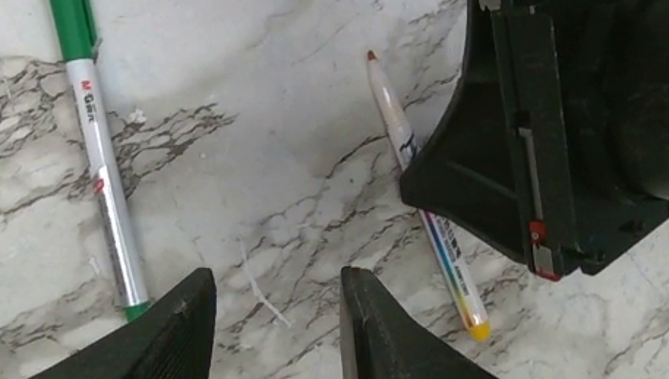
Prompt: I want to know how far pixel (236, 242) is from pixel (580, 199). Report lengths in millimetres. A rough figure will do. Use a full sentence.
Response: The distance from pixel (236, 242) to pixel (580, 199) is 134 mm.

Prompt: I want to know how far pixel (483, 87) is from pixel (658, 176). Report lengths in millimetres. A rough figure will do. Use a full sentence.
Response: The distance from pixel (483, 87) to pixel (658, 176) is 63 mm.

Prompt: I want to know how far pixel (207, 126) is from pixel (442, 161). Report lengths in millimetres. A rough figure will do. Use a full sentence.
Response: The distance from pixel (207, 126) to pixel (442, 161) is 93 mm.

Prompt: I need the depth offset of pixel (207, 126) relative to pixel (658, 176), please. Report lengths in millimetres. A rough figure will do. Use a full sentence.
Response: Behind pixel (658, 176), at a greater camera distance, sits pixel (207, 126), by 89 mm.

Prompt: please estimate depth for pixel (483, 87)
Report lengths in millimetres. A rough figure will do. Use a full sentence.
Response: The camera is separated from pixel (483, 87) by 206 mm.

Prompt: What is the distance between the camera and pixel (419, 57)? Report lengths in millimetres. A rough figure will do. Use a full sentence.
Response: The distance from the camera to pixel (419, 57) is 283 mm.

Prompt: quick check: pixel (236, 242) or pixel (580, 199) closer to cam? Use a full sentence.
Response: Depth-wise, of pixel (236, 242) and pixel (580, 199), the nearer is pixel (580, 199).

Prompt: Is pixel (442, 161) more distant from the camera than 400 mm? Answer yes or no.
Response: no

